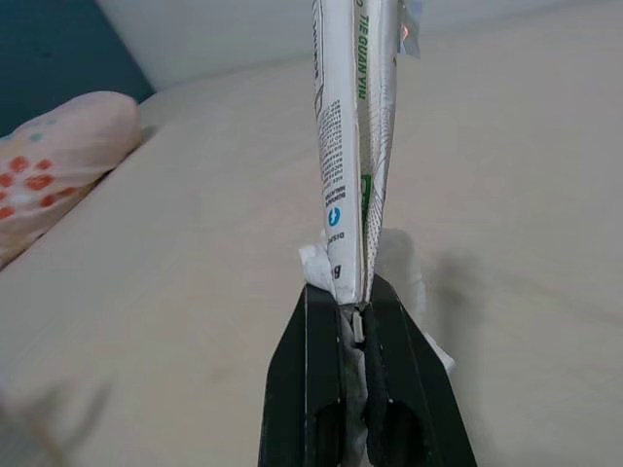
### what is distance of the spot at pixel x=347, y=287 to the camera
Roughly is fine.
9 cm.

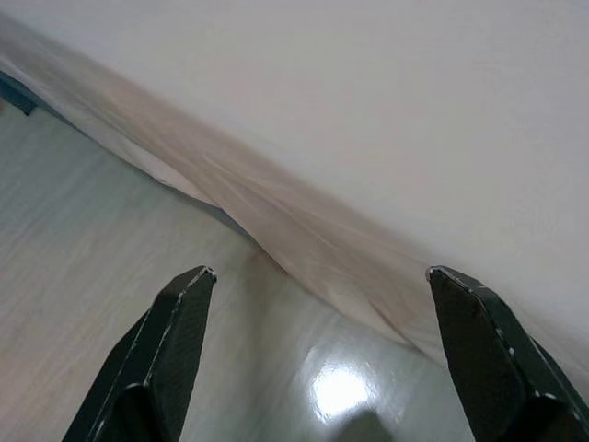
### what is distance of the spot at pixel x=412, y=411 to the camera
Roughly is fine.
65 cm.

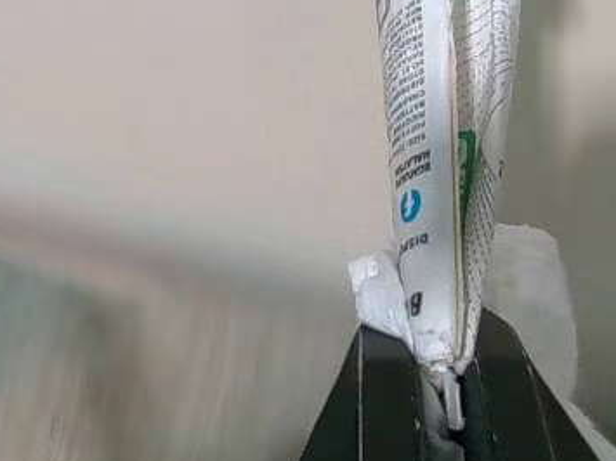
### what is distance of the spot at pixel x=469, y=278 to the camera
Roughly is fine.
8 cm.

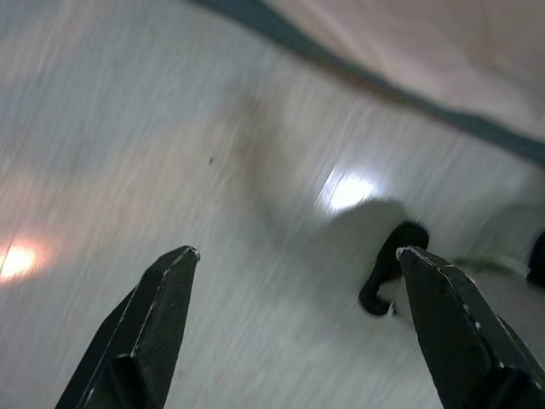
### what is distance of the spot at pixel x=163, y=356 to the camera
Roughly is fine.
8 cm.

